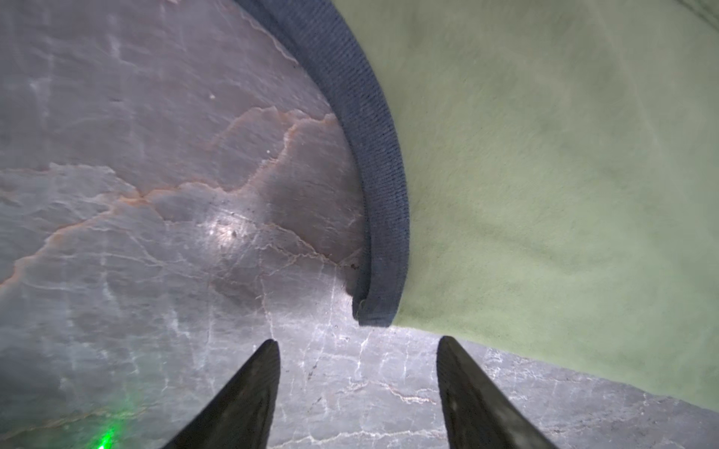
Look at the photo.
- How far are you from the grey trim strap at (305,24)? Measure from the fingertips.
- around 114 millimeters
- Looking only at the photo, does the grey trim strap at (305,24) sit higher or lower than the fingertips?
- higher
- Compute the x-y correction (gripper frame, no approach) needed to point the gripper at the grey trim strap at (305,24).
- 17 millimeters left; 104 millimeters up
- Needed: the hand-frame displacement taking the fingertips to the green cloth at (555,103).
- 90 millimeters right; 79 millimeters up; 59 millimeters forward
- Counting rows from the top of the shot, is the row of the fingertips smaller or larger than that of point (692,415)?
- smaller
